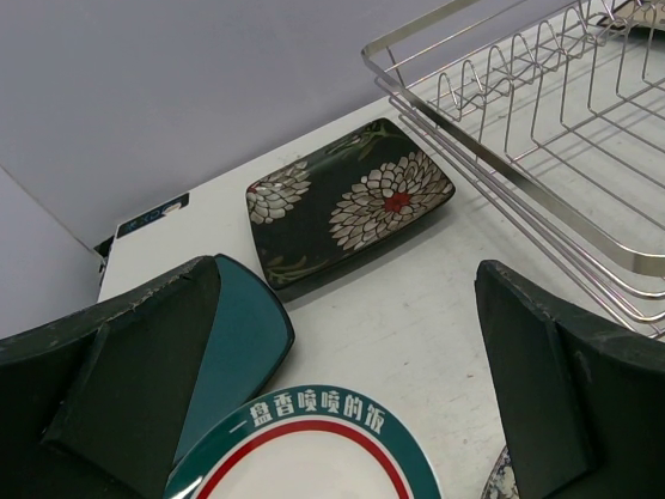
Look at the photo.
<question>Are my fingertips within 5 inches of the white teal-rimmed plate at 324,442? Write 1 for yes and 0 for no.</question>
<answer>0</answer>
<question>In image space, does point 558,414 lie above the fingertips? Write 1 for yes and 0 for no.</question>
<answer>0</answer>
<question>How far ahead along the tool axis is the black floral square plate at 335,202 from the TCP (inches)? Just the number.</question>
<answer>9.7</answer>
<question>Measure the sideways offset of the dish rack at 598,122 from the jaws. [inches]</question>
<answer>right by 9.3</answer>
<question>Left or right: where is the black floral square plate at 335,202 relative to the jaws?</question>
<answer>left</answer>
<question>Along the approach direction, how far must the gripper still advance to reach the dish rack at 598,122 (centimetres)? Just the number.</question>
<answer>28.1</answer>
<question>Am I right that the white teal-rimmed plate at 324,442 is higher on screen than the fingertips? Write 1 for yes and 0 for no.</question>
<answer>0</answer>
